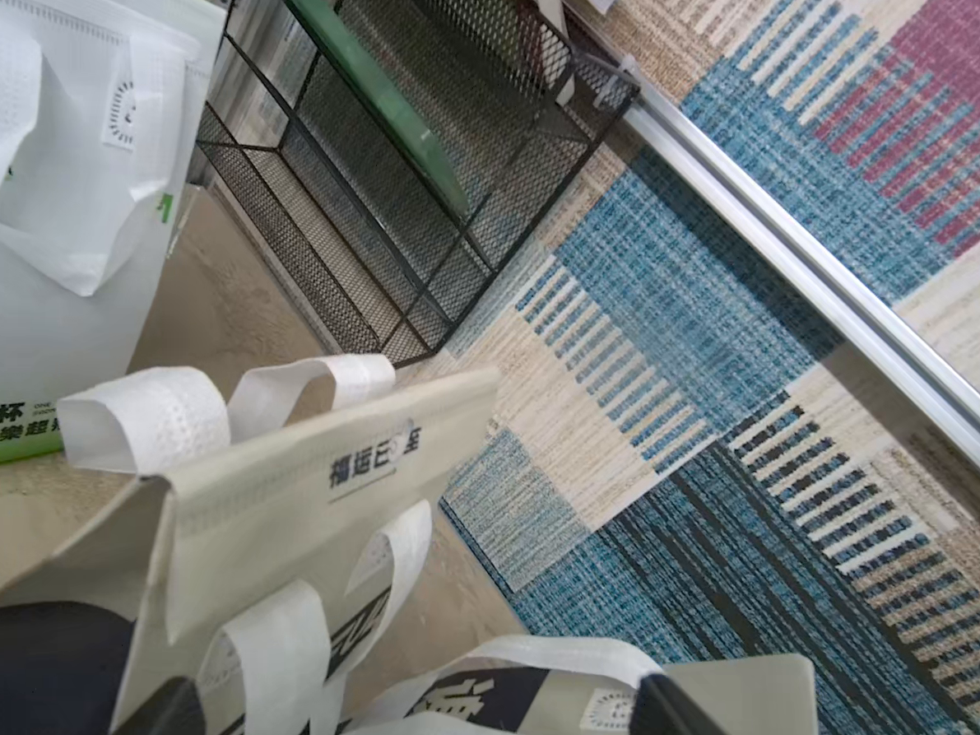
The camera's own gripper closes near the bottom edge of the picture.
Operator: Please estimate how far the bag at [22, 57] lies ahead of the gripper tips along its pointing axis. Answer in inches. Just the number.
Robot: 7.0
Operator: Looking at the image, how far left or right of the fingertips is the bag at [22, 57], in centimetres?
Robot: left by 15.1
